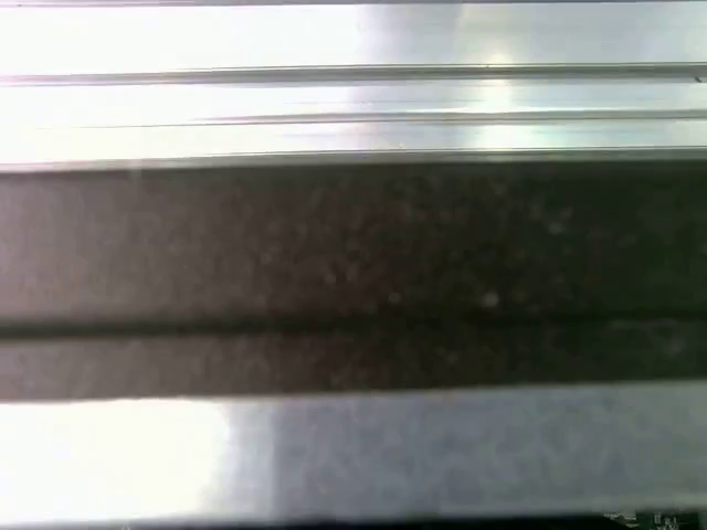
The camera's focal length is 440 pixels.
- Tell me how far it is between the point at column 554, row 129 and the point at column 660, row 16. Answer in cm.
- approx. 7.4 centimetres
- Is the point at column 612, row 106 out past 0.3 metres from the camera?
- nope
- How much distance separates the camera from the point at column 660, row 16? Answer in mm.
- approx. 198 millimetres
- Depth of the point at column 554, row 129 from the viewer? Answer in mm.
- approx. 194 millimetres
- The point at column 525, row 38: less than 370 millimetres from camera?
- yep
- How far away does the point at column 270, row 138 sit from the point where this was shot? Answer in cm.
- approx. 19.3 centimetres
